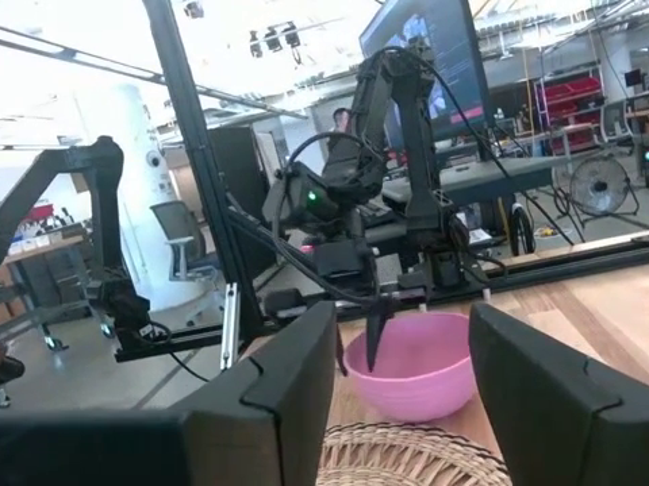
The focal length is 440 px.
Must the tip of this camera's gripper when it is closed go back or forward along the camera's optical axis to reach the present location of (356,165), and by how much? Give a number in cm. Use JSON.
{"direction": "forward", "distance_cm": 41.7}

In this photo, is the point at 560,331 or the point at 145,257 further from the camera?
the point at 145,257

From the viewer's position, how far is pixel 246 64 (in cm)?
512.3

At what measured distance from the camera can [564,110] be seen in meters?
4.80

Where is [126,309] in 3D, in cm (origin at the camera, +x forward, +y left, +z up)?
(90.6, 39.4, -13.4)

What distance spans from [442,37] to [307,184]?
0.74 meters

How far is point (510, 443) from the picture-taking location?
0.263 ft

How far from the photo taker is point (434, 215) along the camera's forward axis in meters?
0.69

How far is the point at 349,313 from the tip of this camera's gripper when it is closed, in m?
0.68

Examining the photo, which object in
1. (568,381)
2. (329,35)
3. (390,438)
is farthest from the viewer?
(329,35)

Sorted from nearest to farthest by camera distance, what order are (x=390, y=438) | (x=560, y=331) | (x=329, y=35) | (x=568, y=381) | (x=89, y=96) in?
1. (x=568, y=381)
2. (x=390, y=438)
3. (x=560, y=331)
4. (x=89, y=96)
5. (x=329, y=35)

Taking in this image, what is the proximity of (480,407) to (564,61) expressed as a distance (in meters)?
5.66

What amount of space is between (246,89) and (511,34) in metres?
3.12

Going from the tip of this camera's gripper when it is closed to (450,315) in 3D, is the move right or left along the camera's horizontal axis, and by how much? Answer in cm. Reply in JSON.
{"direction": "right", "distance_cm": 13.0}

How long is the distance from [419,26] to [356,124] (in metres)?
0.72

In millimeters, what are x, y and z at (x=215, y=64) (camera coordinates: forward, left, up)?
(5113, 1233, 2050)

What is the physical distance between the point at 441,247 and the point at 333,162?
29.3 centimetres

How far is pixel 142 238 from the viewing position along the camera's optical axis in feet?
14.94

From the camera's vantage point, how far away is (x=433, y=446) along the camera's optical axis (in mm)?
382

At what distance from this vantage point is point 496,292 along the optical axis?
2.365ft

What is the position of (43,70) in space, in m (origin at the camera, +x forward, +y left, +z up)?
(4.539, 2.762, 1.706)

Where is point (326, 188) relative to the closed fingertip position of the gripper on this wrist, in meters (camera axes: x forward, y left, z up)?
(0.390, 0.016, 0.081)

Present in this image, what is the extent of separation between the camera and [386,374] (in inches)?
20.22

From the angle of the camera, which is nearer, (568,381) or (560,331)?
(568,381)

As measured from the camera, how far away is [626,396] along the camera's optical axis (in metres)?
0.06

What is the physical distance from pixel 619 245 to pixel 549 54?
511.4cm

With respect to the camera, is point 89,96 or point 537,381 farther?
point 89,96
